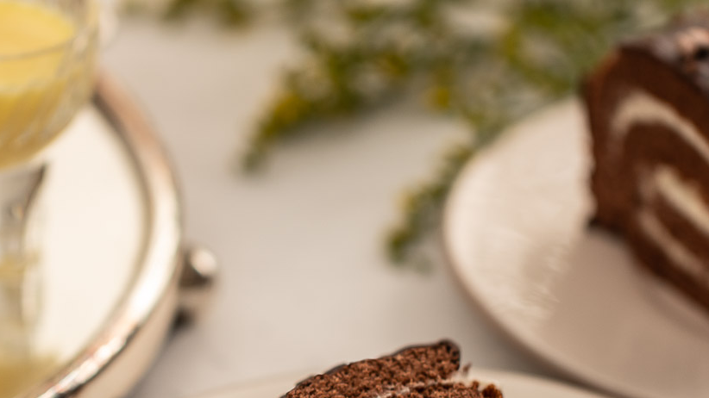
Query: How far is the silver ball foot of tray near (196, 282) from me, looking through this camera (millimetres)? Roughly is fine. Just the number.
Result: 543
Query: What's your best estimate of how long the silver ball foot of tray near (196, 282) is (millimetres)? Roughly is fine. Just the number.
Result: 20
